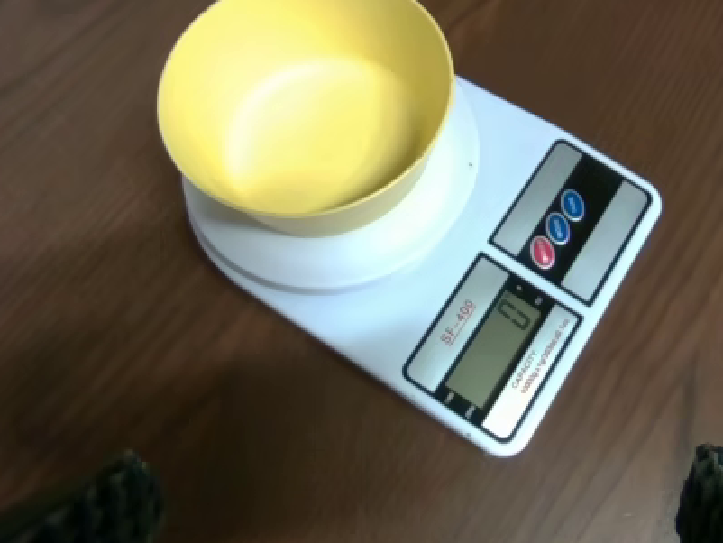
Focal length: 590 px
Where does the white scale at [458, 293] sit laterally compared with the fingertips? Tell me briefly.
Looks like 1.5 cm to the right.
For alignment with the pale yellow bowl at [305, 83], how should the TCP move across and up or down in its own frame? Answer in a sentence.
Shift 5.7 cm to the left and 3.4 cm up.
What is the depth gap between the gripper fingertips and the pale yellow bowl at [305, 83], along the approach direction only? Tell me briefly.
Around 22.2 cm to go.
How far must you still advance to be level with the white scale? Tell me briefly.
Around 16.4 cm to go.
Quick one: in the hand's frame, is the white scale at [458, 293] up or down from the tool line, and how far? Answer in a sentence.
The up/down move of the end effector in its own frame that lines it up with the white scale at [458, 293] is 4.9 cm down.
